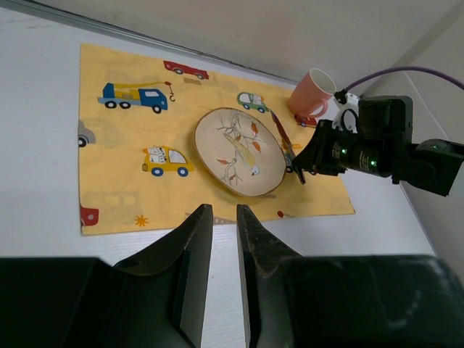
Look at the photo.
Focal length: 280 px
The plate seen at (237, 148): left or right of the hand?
right

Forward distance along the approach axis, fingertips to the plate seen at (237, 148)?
0.314 metres

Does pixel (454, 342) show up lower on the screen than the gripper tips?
yes

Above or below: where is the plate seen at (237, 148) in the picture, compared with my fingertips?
above

